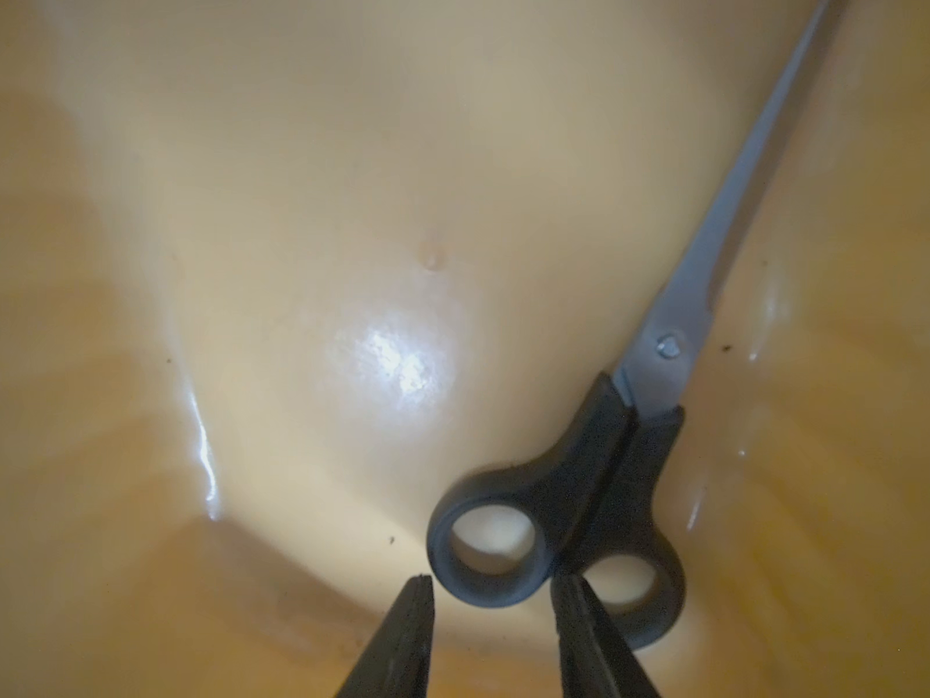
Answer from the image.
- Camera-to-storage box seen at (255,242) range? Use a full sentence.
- Seen from the camera, the storage box seen at (255,242) lies at a depth of 8.8 centimetres.
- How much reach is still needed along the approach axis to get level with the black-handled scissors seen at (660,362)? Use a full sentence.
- Looking down the gripper's axis, the fingertips are behind the black-handled scissors seen at (660,362) by 1.7 centimetres.
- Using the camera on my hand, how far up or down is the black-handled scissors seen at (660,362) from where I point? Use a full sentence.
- For the arm to point straight at the black-handled scissors seen at (660,362), its up/down shift in the gripper's own frame is 4.7 centimetres up.
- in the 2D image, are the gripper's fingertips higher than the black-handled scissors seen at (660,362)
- No.
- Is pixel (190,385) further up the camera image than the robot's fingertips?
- Yes.
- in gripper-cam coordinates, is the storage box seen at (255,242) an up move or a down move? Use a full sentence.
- For pointing at the storage box seen at (255,242), the required shift in the wrist image is up.
